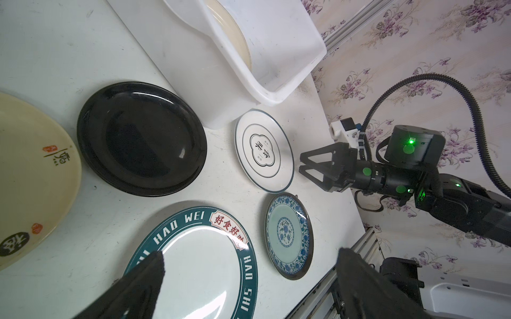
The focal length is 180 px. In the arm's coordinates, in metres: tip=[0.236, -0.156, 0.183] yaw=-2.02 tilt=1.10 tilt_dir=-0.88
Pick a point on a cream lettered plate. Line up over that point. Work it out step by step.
Cream lettered plate: pixel (40, 158)
Going straight down, the gripper lands at: (156, 259)
Error right in the picture ≈ -0.125 m
Error up in the picture ≈ 0.082 m
Picture right, in the arm's axes = (cos(yaw), sin(yaw)) = (cos(-2.02), sin(-2.02)) = (-0.434, -0.901)
Picture up, in the arm's axes = (-sin(yaw), cos(yaw)) = (0.901, -0.434)
Move = error right × picture right + error up × picture up = -0.125 × (-0.434, -0.901) + 0.082 × (0.901, -0.434) = (0.128, 0.077) m
Target = tip + move = (0.236, -0.156) + (0.128, 0.077) = (0.364, -0.079) m
Distance to move = √(0.128² + 0.077²) = 0.149 m
Lined up before the move (within 0.02 m)? 0.149 ≥ 0.02, so no
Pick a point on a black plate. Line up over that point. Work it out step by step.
Black plate: pixel (141, 133)
Going straight down, the gripper lands at: (156, 259)
Error right in the picture ≈ -0.053 m
Error up in the picture ≈ 0.139 m
Picture right, in the arm's axes = (cos(yaw), sin(yaw)) = (cos(-2.02), sin(-2.02)) = (-0.434, -0.901)
Picture up, in the arm's axes = (-sin(yaw), cos(yaw)) = (0.901, -0.434)
Move = error right × picture right + error up × picture up = -0.053 × (-0.434, -0.901) + 0.139 × (0.901, -0.434) = (0.148, -0.013) m
Target = tip + move = (0.236, -0.156) + (0.148, -0.013) = (0.384, -0.169) m
Distance to move = √(0.148² + (-0.013)²) = 0.149 m
Lined up before the move (within 0.02 m)? 0.149 ≥ 0.02, so no
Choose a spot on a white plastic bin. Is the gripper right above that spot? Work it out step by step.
White plastic bin: pixel (181, 37)
Going straight down, the gripper lands at: (156, 259)
Error right in the picture ≈ -0.047 m (as if seen from straight overhead; perspective puts the point's pixel right of the landing spot)
Error up in the picture ≈ 0.228 m
Picture right, in the arm's axes = (cos(yaw), sin(yaw)) = (cos(-2.02), sin(-2.02)) = (-0.434, -0.901)
Picture up, in the arm's axes = (-sin(yaw), cos(yaw)) = (0.901, -0.434)
Move = error right × picture right + error up × picture up = -0.047 × (-0.434, -0.901) + 0.228 × (0.901, -0.434) = (0.226, -0.057) m
Target = tip + move = (0.236, -0.156) + (0.226, -0.057) = (0.462, -0.213) m
Distance to move = √(0.226² + (-0.057)²) = 0.233 m
Lined up (within 0.02 m)? 0.233 ≥ 0.02, so no
